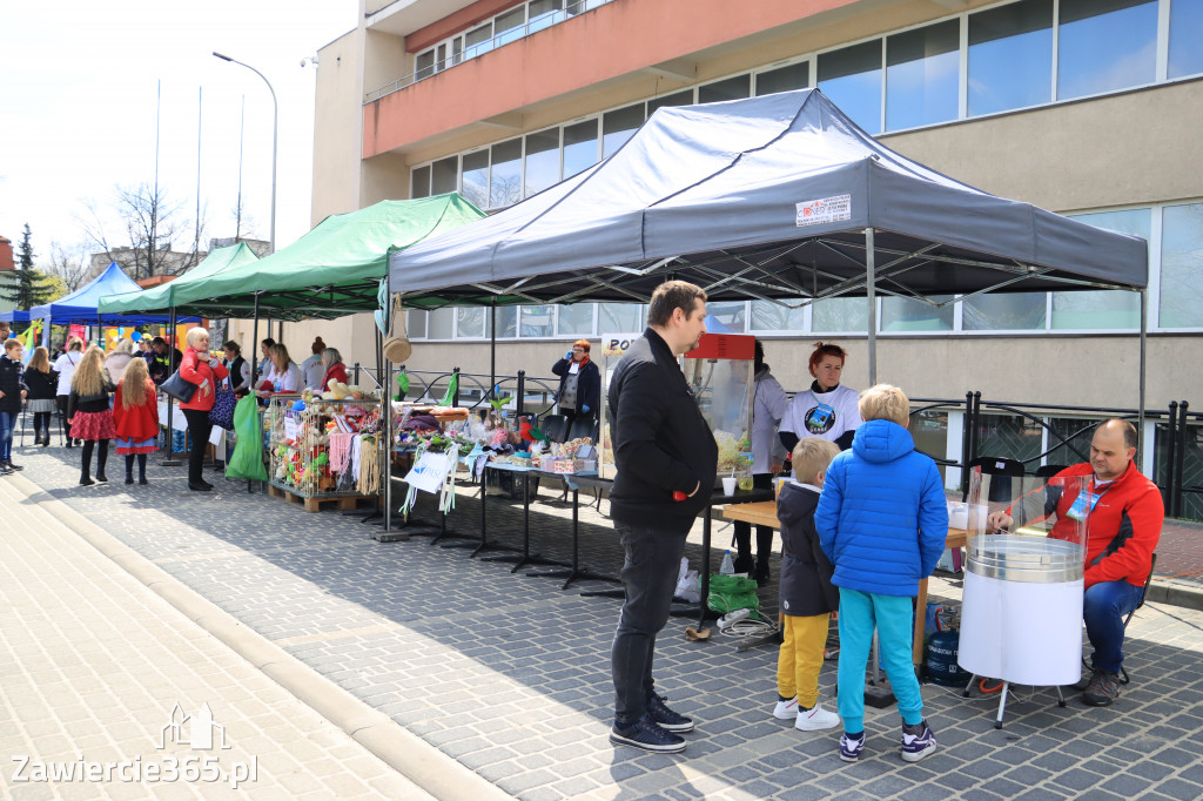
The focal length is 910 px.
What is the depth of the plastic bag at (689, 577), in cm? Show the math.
Edges: (687, 559), (679, 600)
Physical span ≈ 31.2 cm
Span in the image = √((687 − 679)² + (600 − 559)²) = 42 px
Distance from the camera = focal length × physical span / span in the image = 910 × 31.2 / 42 = 676.0 cm
